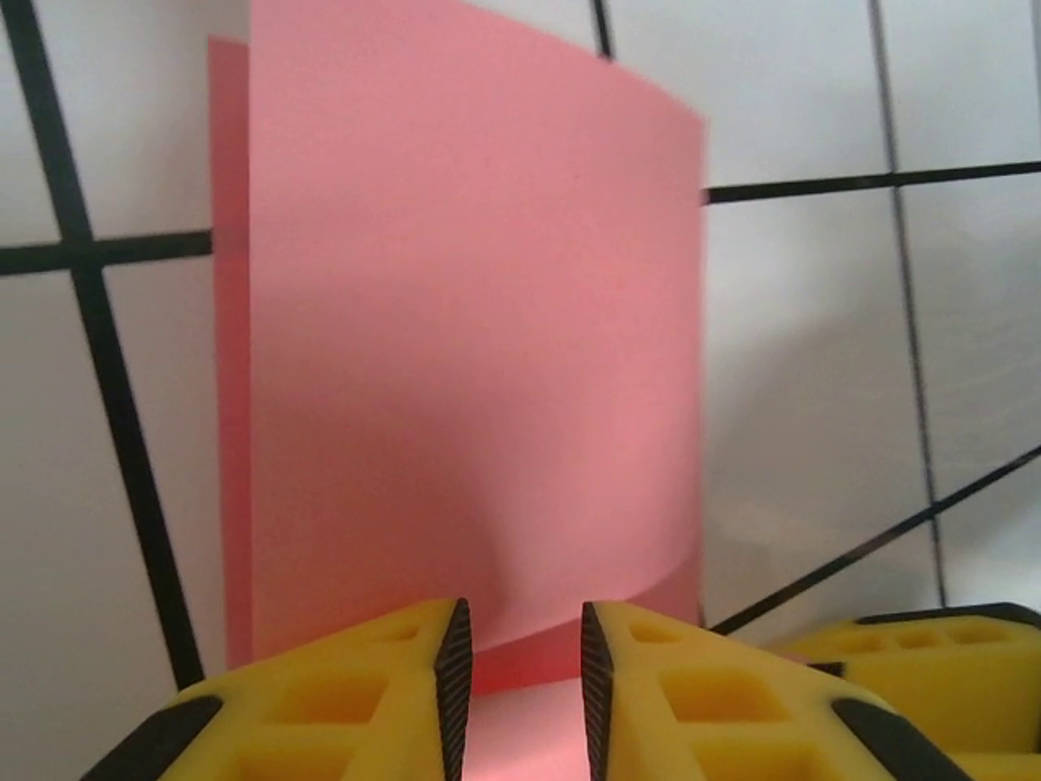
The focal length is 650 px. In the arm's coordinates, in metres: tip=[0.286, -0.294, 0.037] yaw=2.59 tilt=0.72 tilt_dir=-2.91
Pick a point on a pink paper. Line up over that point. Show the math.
Pink paper: pixel (475, 196)
Where the gripper would land: (454, 588)
Offset right in the image: about 0.003 m
Offset up in the image: about 0.070 m
Image right, in the arm's axes = (cos(yaw), sin(yaw)) = (cos(2.59), sin(2.59)) = (-0.852, 0.524)
Image up, in the arm's axes = (-sin(yaw), cos(yaw)) = (-0.524, -0.852)
Move = offset right * image right + offset up * image up = 0.003 * (-0.852, 0.524) + 0.070 * (-0.524, -0.852) = (-0.039, -0.058) m
Goal = tip + move = (0.286, -0.294) + (-0.039, -0.058) = (0.247, -0.352) m
Length of the move = sqrt((-0.039)^2 + (-0.058)^2) = 0.070 m
Already lined up (within 0.02 m)? 0.070 >= 0.02, so no
